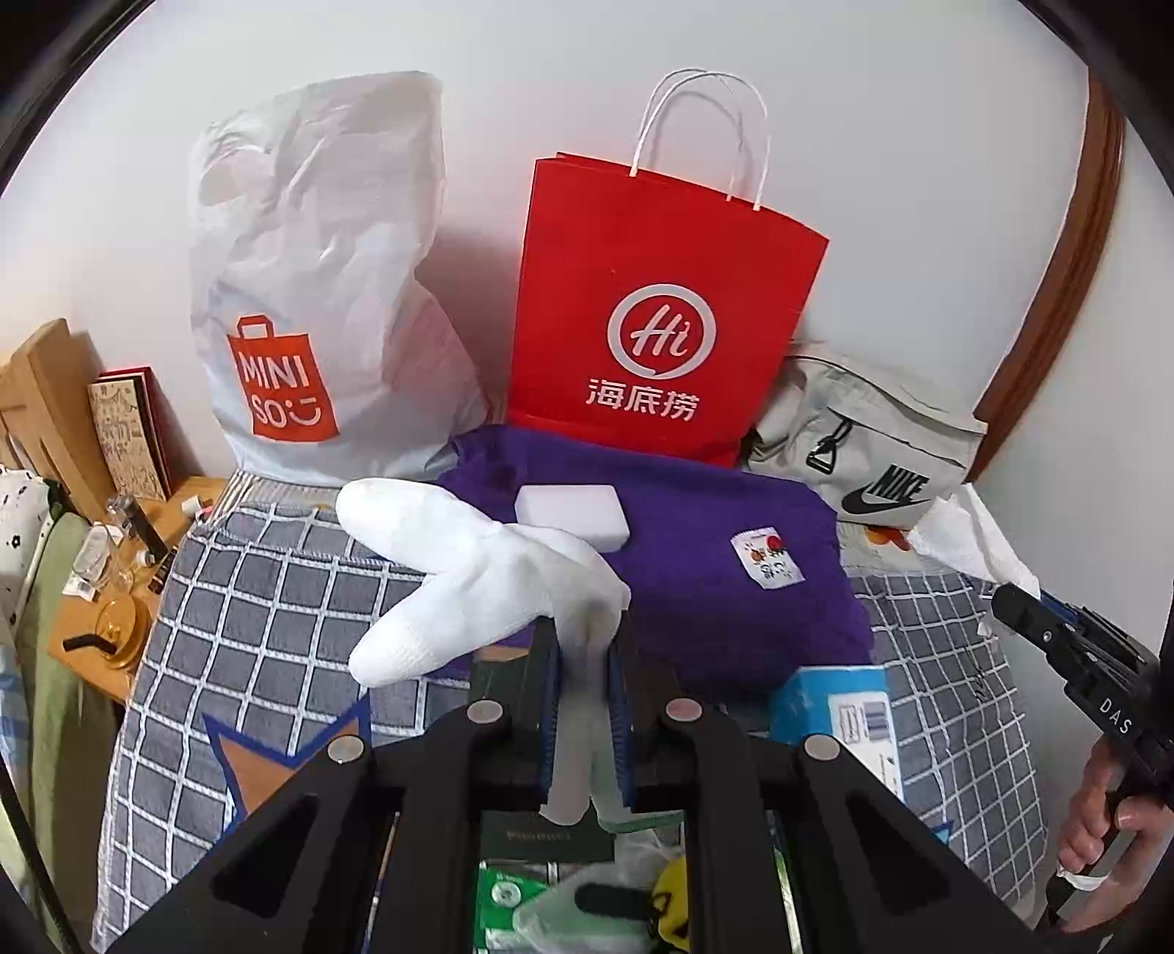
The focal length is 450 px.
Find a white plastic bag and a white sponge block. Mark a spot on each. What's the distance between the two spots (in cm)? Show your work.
White plastic bag: at (323, 294), depth ≈ 21.2 cm
White sponge block: at (573, 514), depth ≈ 34.5 cm
Offset in the image plane ≈ 19.5 cm
Depth offset = 34.5 − 21.2 = 13.3 cm
Straight-line distance = √(offset in the image plane² + depth offset²) = √(19.5² + 13.3²) = 23.6 cm
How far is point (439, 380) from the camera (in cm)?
32.2
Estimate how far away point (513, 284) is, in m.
0.400
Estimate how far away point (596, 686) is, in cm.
11.1
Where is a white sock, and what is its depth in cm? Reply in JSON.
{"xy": [470, 573], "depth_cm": 10.6}
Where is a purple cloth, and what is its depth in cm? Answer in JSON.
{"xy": [720, 580], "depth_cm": 37.4}
